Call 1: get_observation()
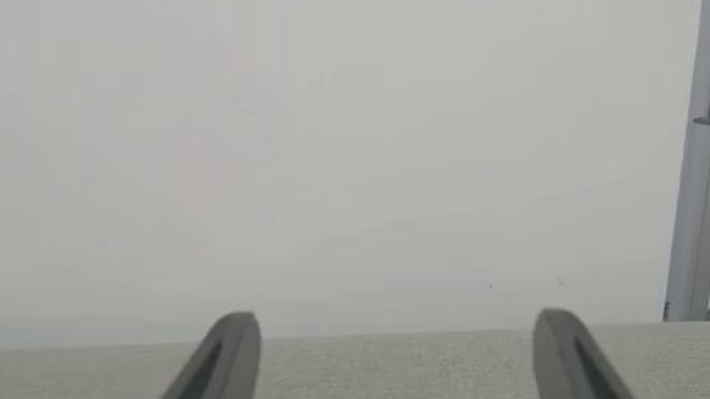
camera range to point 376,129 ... 0.593 m.
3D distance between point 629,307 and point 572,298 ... 0.059 m.
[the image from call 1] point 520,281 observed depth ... 0.640 m.
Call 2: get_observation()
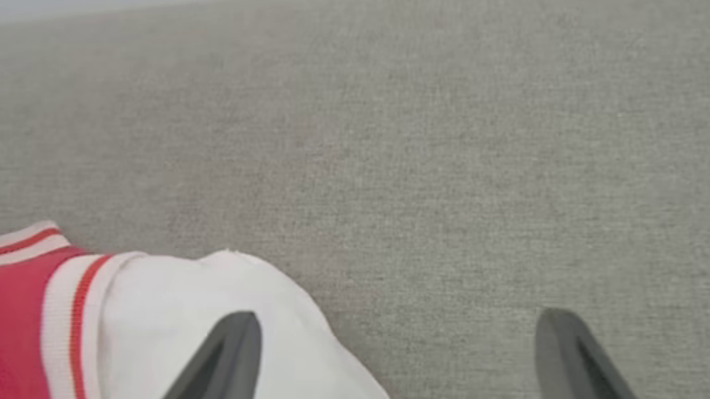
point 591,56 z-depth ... 0.307 m.
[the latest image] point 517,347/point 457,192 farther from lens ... Point 457,192.
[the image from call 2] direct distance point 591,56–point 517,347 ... 0.154 m.
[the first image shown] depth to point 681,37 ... 0.540 m.
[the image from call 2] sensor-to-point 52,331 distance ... 0.191 m.
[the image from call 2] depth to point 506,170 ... 0.265 m.
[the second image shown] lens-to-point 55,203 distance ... 0.293 m.
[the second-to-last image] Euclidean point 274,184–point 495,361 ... 0.265 m.
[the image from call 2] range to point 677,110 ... 0.275 m.
